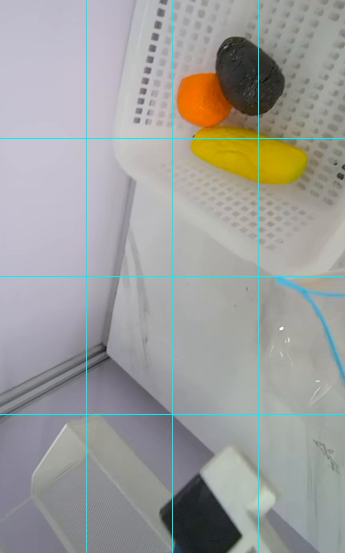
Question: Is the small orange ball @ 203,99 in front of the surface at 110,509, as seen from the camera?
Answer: yes

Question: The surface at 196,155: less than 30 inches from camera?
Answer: yes

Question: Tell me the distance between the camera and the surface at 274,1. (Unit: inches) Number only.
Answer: 12.5

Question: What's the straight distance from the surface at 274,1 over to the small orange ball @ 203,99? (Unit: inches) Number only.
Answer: 4.6

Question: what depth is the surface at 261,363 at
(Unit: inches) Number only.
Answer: 19.4

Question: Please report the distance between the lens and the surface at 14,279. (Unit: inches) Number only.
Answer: 21.3

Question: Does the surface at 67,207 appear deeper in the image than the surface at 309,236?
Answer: yes

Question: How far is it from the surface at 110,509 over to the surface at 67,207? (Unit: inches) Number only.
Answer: 17.7

